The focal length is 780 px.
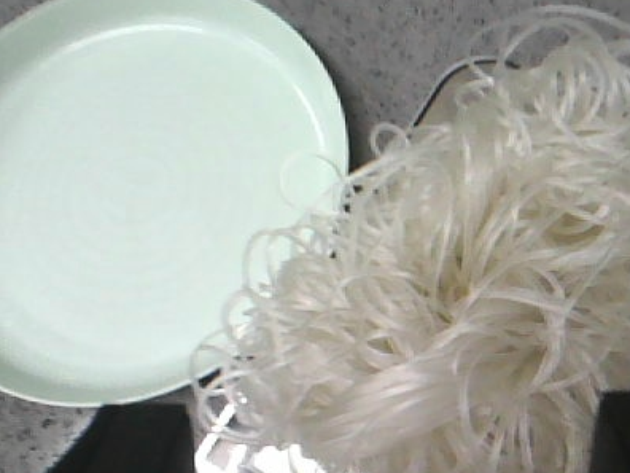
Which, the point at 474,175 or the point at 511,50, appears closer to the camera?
the point at 474,175

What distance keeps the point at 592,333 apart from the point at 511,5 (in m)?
0.179

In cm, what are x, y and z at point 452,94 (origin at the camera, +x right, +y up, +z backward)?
(5.2, 5.3, -29.3)

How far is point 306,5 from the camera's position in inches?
14.23

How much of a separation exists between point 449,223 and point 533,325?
0.037 m

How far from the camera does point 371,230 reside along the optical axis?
0.233 m

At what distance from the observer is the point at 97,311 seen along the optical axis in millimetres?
324

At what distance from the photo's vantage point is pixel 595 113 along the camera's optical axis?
225 mm

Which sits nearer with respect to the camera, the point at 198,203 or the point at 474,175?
the point at 474,175

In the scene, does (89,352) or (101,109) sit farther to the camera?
(101,109)

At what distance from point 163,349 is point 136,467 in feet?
0.735

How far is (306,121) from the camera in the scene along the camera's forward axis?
0.330 metres

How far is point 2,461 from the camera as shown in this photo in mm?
315

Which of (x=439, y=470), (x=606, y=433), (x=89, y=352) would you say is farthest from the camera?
(x=89, y=352)

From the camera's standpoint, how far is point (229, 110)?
34.5 centimetres

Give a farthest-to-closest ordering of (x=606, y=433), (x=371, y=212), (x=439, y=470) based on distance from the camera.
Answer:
(x=371, y=212) → (x=439, y=470) → (x=606, y=433)

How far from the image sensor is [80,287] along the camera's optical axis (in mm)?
329

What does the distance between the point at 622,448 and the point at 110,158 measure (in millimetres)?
291

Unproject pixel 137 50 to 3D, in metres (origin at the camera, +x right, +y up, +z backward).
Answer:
(-0.080, 0.084, -0.363)

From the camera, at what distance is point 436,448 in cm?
20.5

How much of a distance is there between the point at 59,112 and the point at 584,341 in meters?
0.252

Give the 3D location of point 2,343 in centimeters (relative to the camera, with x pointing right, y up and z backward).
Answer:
(-12.3, -4.2, -32.3)

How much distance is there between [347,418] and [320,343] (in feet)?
0.078
